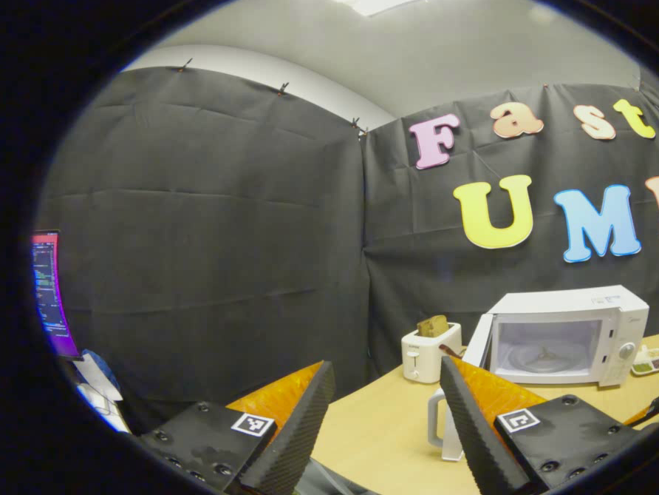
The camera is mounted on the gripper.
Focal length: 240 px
What distance is pixel (291, 229) from the camera at in meters? Tell me briefly.
The z-distance from the camera to pixel (291, 229) is 0.966 metres.
Can you tell how far pixel (279, 424) is from the camera in meters? Tell me briefly.
The image puts pixel (279, 424) at a depth of 0.069 metres.
Tell me the distance from the viewpoint to pixel (507, 385). Answer in meters. Tell me briefly.
Judging by eye, pixel (507, 385) is 0.073 metres from the camera.
